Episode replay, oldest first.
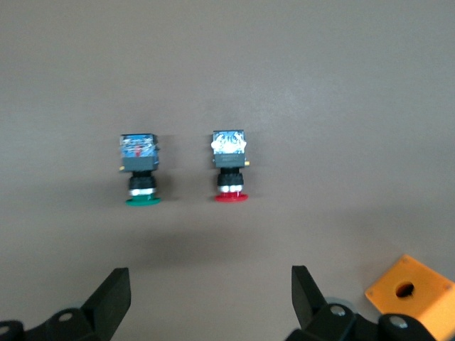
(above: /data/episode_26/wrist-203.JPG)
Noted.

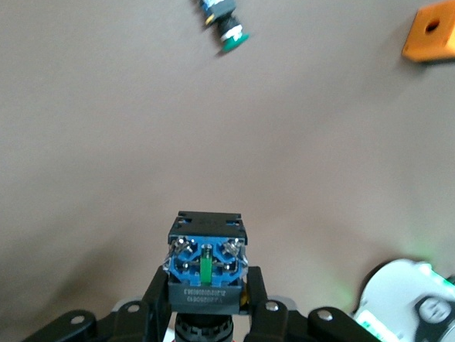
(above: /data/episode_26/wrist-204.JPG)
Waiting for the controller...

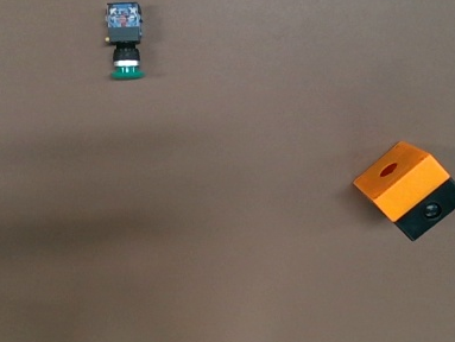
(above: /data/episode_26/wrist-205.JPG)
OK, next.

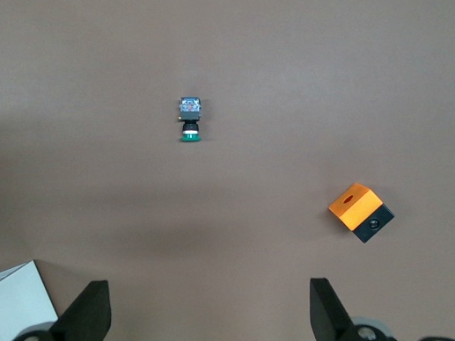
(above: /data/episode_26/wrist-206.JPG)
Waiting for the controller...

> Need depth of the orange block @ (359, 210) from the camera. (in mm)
Roughly 574 mm
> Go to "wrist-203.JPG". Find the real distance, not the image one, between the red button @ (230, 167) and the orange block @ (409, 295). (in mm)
Roughly 236 mm
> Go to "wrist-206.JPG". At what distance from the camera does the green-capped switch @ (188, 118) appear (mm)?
Roughly 612 mm
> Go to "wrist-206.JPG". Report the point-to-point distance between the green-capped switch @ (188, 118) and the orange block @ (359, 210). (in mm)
Roughly 337 mm
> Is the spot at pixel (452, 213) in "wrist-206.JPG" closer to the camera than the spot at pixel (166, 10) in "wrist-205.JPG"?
No
